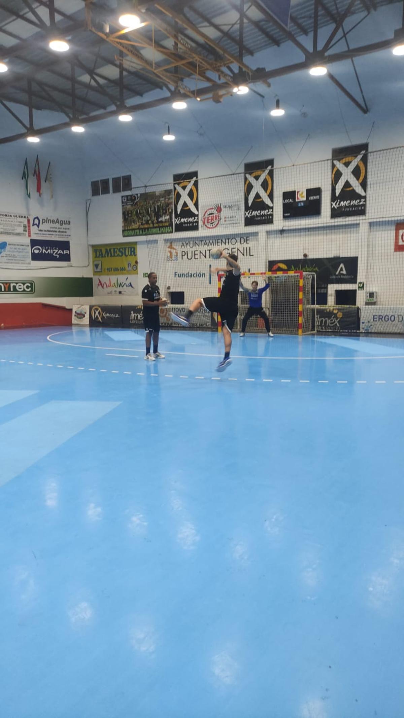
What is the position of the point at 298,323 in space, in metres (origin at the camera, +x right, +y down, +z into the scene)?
(3.63, -1.34, 17.38)

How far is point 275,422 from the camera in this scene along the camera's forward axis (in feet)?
18.7

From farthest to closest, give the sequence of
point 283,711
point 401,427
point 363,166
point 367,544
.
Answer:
point 363,166
point 401,427
point 367,544
point 283,711

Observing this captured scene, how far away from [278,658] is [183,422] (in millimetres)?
3810

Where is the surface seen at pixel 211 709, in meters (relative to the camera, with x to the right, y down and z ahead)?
(0.04, 1.39, 1.83)

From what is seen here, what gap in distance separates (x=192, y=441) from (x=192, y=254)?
18.3 meters

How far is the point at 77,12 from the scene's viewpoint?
14453 mm

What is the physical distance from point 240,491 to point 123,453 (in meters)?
1.46

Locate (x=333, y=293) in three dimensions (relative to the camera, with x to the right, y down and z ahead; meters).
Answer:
(5.42, -2.71, 19.00)

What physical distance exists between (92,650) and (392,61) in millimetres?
19016

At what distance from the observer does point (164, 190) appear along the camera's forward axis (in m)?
22.6

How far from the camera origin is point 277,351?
39.9 feet

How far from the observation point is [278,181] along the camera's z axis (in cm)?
1944

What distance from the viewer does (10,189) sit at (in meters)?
21.9

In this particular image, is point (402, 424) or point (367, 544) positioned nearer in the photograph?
point (367, 544)

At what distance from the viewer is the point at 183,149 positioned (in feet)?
71.5

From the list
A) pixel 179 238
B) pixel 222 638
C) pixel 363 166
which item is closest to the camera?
pixel 222 638

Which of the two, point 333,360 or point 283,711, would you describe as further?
point 333,360

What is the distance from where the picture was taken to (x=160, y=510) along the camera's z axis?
346cm

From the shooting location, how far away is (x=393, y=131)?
1692 cm

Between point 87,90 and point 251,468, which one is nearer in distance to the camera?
point 251,468

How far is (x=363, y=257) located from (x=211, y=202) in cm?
741

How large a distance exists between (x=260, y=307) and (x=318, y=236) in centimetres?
576
